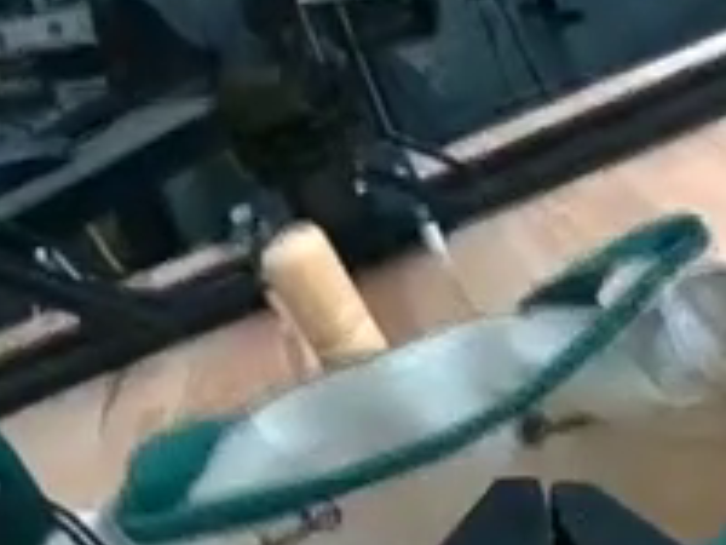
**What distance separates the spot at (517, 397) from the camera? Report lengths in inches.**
Approx. 9.6 in.

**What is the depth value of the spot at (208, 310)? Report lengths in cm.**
Approx. 77.2 cm.

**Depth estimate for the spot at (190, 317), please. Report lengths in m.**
Approx. 0.772 m.

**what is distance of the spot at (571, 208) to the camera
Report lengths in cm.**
Approx. 72.0 cm.

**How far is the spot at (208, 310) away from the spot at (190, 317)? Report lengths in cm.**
Approx. 1.3 cm.

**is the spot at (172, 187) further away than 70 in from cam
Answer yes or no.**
No.

